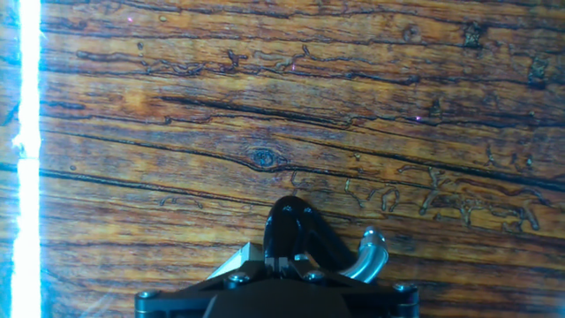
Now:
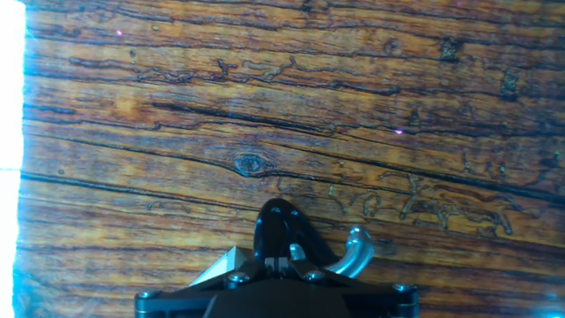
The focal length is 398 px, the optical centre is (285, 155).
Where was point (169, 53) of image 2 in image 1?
[177, 44]
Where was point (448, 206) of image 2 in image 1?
[471, 200]
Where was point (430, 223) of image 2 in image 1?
[451, 218]
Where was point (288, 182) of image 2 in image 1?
[302, 176]
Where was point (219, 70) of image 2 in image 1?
[229, 61]
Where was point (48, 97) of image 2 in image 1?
[57, 92]
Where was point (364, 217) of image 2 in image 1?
[382, 213]
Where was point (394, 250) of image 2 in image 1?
[413, 246]
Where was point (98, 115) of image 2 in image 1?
[107, 110]
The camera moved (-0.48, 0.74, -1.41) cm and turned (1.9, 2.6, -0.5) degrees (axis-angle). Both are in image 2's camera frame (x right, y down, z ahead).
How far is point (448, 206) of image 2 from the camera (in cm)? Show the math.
Match in image 1: (471, 200)
Lens distortion: small
With the camera's turn undone = (471, 200) rotated by (-1.9, -2.6, 0.5) degrees = (450, 214)
Parallax in y = 214 − 206 = 8 px, too small to triangulate
Estimated depth ≈ 44.6 cm
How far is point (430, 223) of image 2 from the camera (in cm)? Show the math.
Match in image 1: (451, 218)
Lens distortion: small
With the camera's turn undone = (451, 218) rotated by (-1.9, -2.6, 0.5) degrees = (430, 232)
Parallax in y = 232 − 223 = 9 px, too small to triangulate
Estimated depth ≈ 44.8 cm
